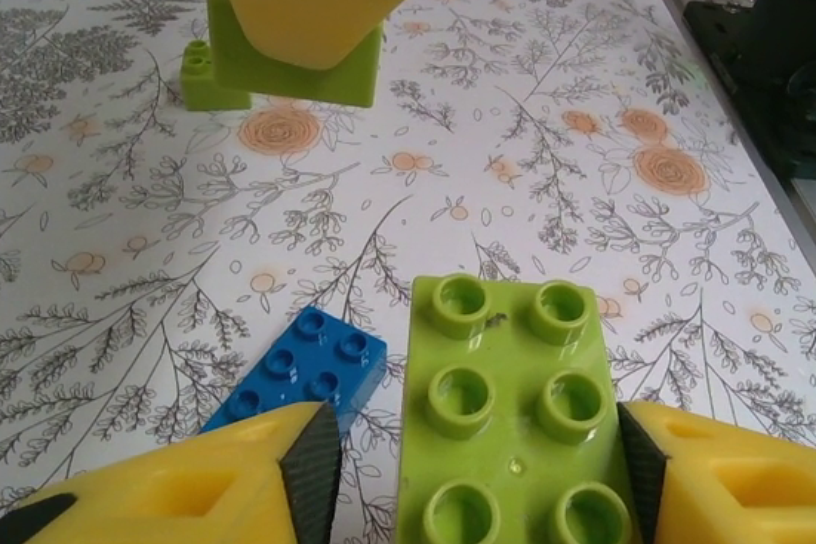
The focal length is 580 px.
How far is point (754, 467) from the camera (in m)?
0.070
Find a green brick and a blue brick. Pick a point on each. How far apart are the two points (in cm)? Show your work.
Green brick: pixel (514, 476), depth: about 7.7 cm
Blue brick: pixel (325, 359), depth: about 18.1 cm
Offset across the image: about 5.1 cm
Depth offset = 18.1 - 7.7 = 10.4 cm
Straight-line distance = sqrt(offset across the image^2 + depth offset^2) = sqrt(5.1^2 + 10.4^2) = 11.6 cm
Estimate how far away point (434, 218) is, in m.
0.259
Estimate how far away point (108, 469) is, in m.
0.070
